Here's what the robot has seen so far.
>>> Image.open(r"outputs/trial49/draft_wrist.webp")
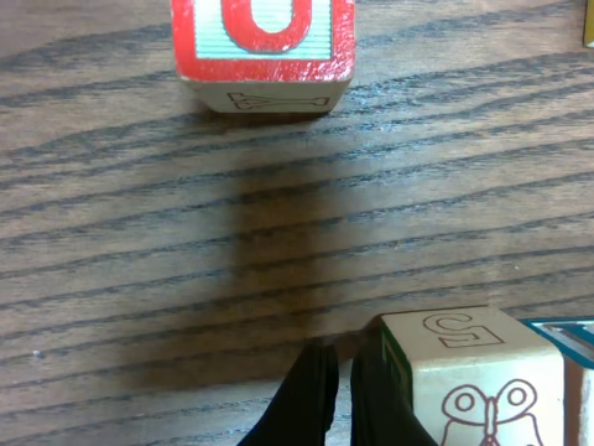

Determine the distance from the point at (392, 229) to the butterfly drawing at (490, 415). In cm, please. 4.6 cm
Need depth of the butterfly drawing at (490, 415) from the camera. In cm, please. 7.5 cm
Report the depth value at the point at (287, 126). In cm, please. 9.8 cm
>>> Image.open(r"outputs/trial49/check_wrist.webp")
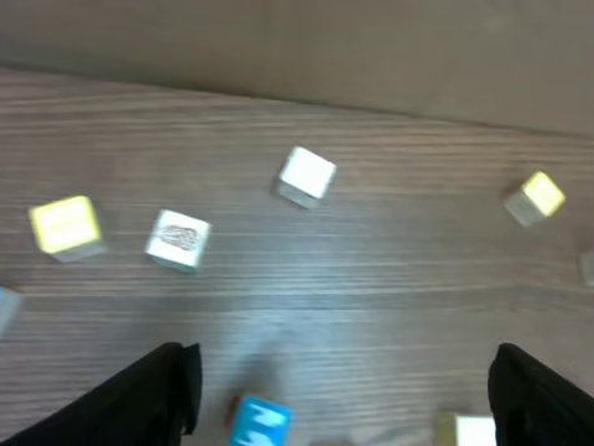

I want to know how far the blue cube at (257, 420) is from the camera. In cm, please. 24.1 cm
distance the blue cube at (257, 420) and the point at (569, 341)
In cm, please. 27.0 cm
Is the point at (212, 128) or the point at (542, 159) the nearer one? The point at (212, 128)
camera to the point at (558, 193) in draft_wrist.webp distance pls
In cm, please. 9.9 cm
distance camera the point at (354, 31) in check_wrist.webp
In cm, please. 27.0 cm
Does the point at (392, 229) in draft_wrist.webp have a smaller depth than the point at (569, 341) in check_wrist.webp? Yes
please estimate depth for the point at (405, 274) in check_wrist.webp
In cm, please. 31.8 cm
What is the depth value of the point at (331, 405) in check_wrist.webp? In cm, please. 27.9 cm
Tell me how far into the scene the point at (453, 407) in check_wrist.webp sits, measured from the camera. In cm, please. 29.1 cm
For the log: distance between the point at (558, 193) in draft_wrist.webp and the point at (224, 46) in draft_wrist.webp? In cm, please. 8.9 cm
